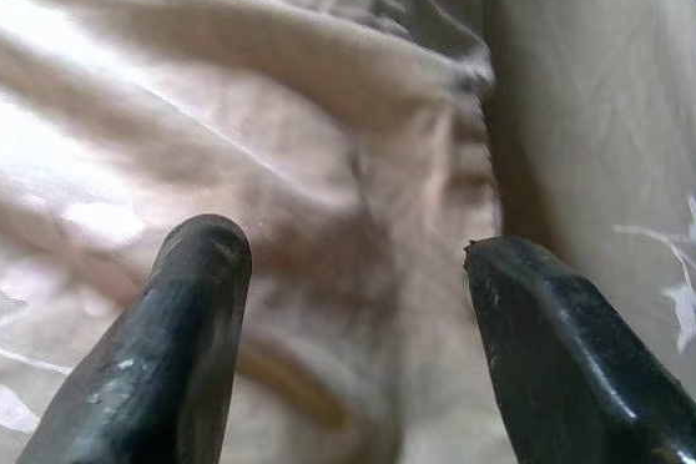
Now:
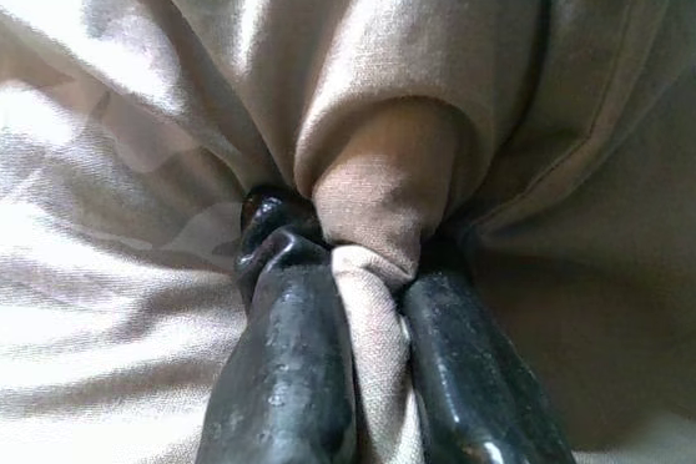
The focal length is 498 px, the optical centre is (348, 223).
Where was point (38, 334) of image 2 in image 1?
out of view
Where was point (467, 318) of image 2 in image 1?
on the gripper
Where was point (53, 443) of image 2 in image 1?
out of view
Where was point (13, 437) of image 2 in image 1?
out of view
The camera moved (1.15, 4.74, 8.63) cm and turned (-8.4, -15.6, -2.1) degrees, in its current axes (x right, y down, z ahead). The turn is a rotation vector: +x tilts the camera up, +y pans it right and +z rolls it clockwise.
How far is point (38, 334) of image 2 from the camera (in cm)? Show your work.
In image 1: out of view, so can't triangulate
Depth by eye: about 9.8 cm
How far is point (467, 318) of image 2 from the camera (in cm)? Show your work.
In image 1: it moves with the camera, so can't triangulate
Depth by eye: about 6.6 cm
